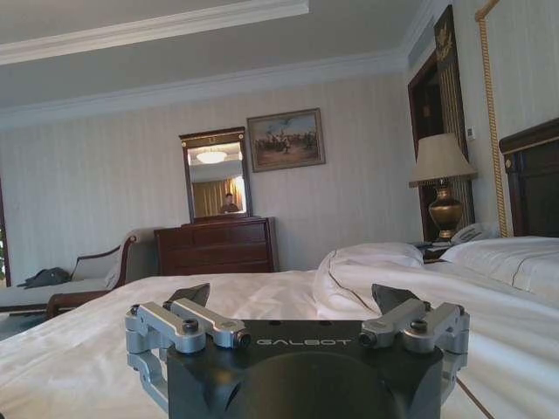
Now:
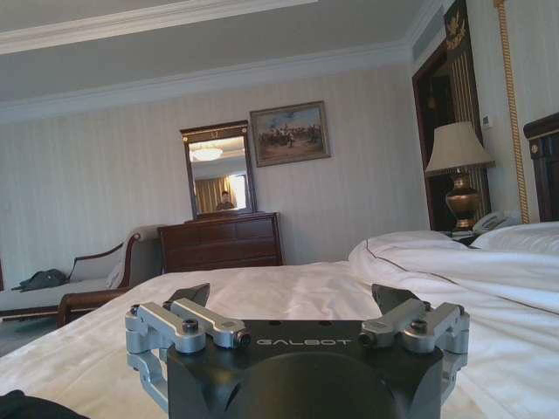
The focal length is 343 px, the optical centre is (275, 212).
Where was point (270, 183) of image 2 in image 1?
[265, 189]
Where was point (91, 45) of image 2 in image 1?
[92, 55]
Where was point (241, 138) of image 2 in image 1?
[238, 144]
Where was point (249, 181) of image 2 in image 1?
[245, 186]
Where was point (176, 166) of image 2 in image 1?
[175, 169]
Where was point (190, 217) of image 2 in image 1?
[188, 221]
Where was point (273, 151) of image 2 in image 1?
[269, 157]
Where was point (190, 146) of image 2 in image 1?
[189, 151]
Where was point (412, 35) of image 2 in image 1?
[407, 44]
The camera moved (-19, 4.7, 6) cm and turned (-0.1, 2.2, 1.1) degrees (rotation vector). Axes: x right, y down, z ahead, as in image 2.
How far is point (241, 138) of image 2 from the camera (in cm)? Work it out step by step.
Same point in image 1: (238, 144)
Lens distortion: small
With the camera's turn undone = (238, 144) rotated by (0.1, -2.2, -1.1) degrees = (223, 144)
Parallax in x = 223 − 241 = -18 px
Pixels from centre = 223 − 275 = -52 px
Depth = (focal length × move right − pixels from centre × move ahead) ÷ parallax = (343 × (-19) − (-52) × 6) ÷ (-18) = (-6517 − (-312)) ÷ (-18) = -6205 ÷ (-18) = 344.7 cm
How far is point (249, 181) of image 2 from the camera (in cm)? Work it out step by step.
Same point in image 1: (245, 186)
Lens distortion: small
With the camera's turn undone = (245, 186) rotated by (0.1, -2.2, -1.1) degrees = (231, 186)
Parallax in x = 231 − 249 = -18 px
Pixels from centre = 231 − 275 = -44 px
Depth = (focal length × move right − pixels from centre × move ahead) ÷ parallax = (343 × (-19) − (-44) × 6) ÷ (-18) = (-6517 − (-264)) ÷ (-18) = -6253 ÷ (-18) = 347.4 cm
